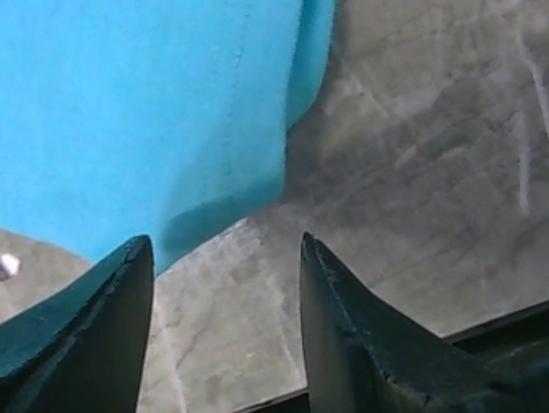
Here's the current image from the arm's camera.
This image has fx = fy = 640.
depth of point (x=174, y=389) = 20 cm.
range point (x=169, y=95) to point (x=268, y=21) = 3 cm.
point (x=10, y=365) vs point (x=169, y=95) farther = Point (x=169, y=95).
